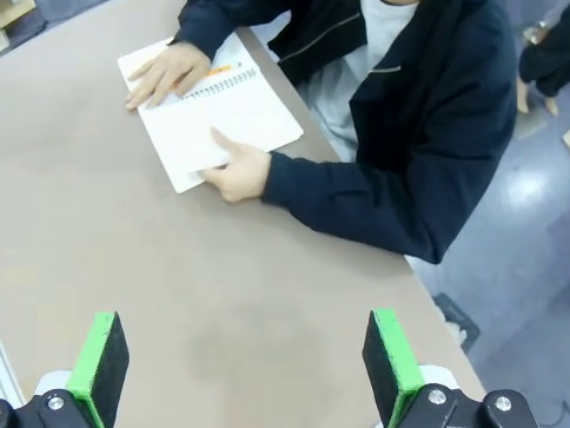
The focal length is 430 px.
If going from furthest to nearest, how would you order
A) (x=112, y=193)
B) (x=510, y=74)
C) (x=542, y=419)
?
(x=542, y=419)
(x=112, y=193)
(x=510, y=74)

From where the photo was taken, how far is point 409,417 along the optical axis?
8.6cm

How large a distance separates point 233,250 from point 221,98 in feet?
0.818

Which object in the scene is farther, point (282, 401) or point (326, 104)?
point (326, 104)

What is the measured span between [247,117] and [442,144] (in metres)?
0.302

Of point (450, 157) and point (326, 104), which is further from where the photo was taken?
point (326, 104)

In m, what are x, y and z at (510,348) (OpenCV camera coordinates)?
(0.890, 0.525, 1.476)

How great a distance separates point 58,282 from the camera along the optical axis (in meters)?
0.561

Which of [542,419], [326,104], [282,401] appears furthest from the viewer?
[542,419]

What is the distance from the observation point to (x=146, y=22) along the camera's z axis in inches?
28.12

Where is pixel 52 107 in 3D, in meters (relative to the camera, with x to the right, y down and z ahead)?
(-0.397, -0.183, 0.646)

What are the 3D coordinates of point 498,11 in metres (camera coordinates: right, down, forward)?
(0.279, -0.266, 0.470)

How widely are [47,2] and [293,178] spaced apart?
1.990m

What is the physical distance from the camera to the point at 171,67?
2.106 feet

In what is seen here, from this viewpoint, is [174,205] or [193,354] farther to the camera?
[174,205]

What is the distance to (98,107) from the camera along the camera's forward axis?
0.651 m

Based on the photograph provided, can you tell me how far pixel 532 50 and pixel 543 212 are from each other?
29.04 inches

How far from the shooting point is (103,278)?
56.9 centimetres

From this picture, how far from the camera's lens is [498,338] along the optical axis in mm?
1485

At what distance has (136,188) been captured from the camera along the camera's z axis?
0.615 meters

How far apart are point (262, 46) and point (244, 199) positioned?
0.286 metres

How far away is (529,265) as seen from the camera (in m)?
1.597

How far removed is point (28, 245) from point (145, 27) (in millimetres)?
435
